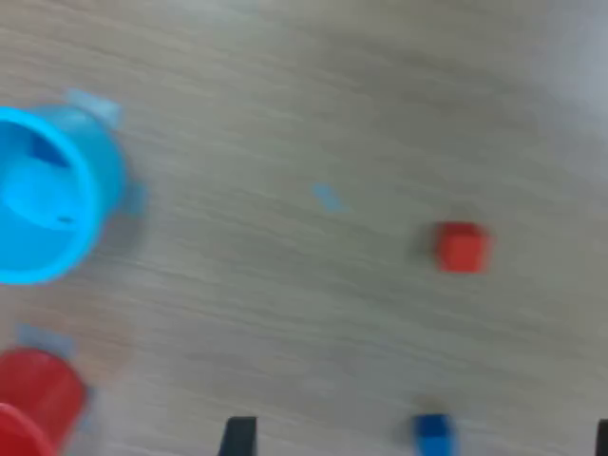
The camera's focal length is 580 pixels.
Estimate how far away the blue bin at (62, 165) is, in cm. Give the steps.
Actual size ≈ 10.2 cm
Opposite edges: (63, 105), (63, 274)
Size in the image = 274 - 105 = 169 px
Distance = focal length × actual size / size in the image = 580 × 10.2 / 169 = 35.0 cm
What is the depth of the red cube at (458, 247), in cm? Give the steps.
Actual size ≈ 3.4 cm
Opposite edges: (437, 247), (488, 247)
Size in the image = 488 - 437 = 51 px
Distance = focal length × actual size / size in the image = 580 × 3.4 / 51 = 38.7 cm
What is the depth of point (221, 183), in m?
0.38
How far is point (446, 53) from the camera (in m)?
0.35
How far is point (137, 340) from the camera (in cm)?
42.7
